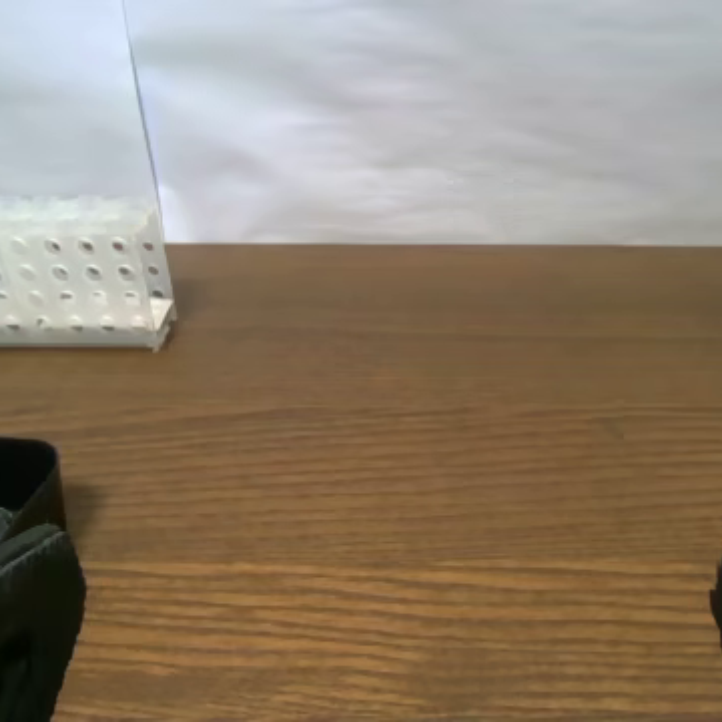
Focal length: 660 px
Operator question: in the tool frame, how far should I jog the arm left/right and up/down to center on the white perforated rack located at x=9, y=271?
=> 272mm left / 81mm down
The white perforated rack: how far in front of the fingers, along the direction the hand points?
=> 346mm
